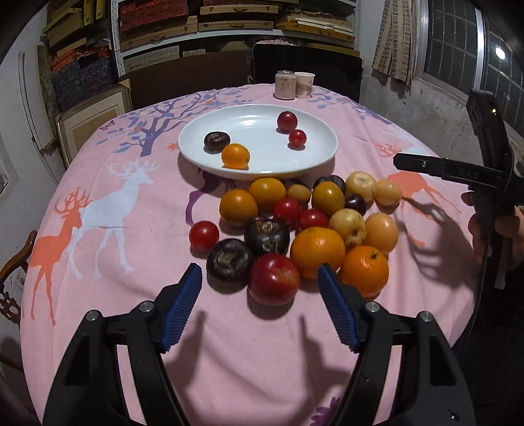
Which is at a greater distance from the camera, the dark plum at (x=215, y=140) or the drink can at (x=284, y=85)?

drink can

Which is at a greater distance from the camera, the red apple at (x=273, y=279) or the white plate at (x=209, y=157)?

white plate

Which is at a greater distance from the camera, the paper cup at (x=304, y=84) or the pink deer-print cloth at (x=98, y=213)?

paper cup

